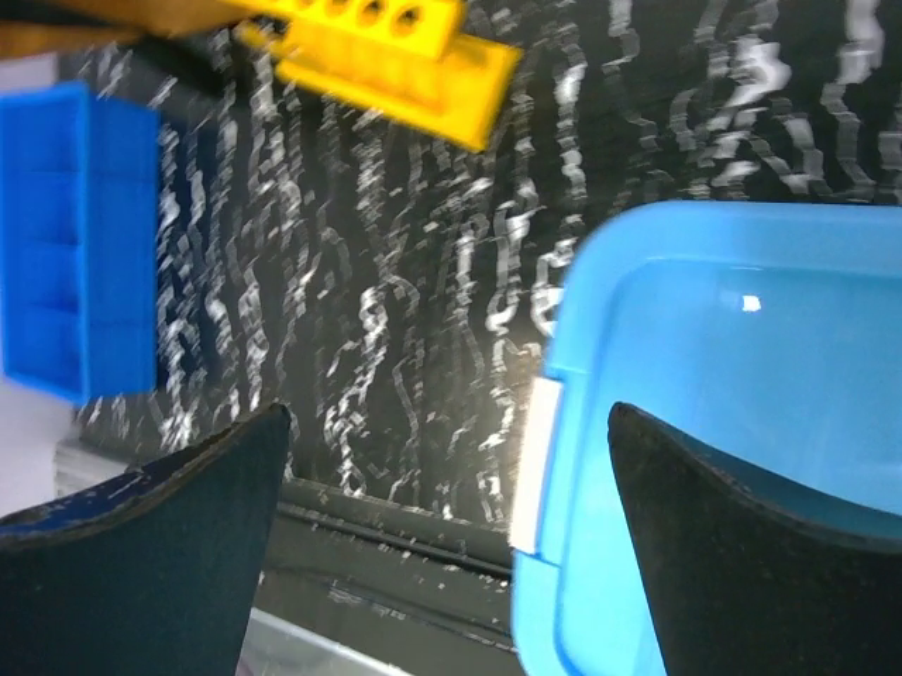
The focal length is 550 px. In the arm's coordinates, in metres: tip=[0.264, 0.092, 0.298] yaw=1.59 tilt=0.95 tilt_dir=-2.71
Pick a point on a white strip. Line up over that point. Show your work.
White strip: at (546, 390)
Going straight down, the gripper lands at: (568, 381)
Offset right in the picture ≈ -0.010 m
Offset up in the picture ≈ -0.004 m
Picture right, in the arm's axes = (cos(yaw), sin(yaw)) = (cos(1.59), sin(1.59)) = (-0.019, 1.000)
Picture up, in the arm's axes = (-sin(yaw), cos(yaw)) = (-1.000, -0.019)
Move = offset right × picture right + offset up × picture up = -0.010 × (-0.019, 1.000) + (-0.004) × (-1.000, -0.019) = (0.004, -0.010) m
New position = tip + move = (0.264, 0.092) + (0.004, -0.010) = (0.268, 0.082) m
Length of the move = √(0.004² + (-0.010)²) = 0.011 m
Lined up to begin with (within 0.02 m)? 0.011 < 0.02, so yes
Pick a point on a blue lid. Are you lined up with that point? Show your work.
Blue lid: at (743, 320)
Going straight down, the gripper lands at: (568, 381)
Offset right in the picture ≈ 0.067 m
Offset up in the picture ≈ 0.026 m
Picture right, in the arm's axes = (cos(yaw), sin(yaw)) = (cos(1.59), sin(1.59)) = (-0.019, 1.000)
Picture up, in the arm's axes = (-sin(yaw), cos(yaw)) = (-1.000, -0.019)
Move = offset right × picture right + offset up × picture up = 0.067 × (-0.019, 1.000) + 0.026 × (-1.000, -0.019) = (-0.027, 0.067) m
New position = tip + move = (0.264, 0.092) + (-0.027, 0.067) = (0.237, 0.159) m
Length of the move = √((-0.027)² + 0.067²) = 0.072 m
Lined up (within 0.02 m)? 0.072 ≥ 0.02, so no
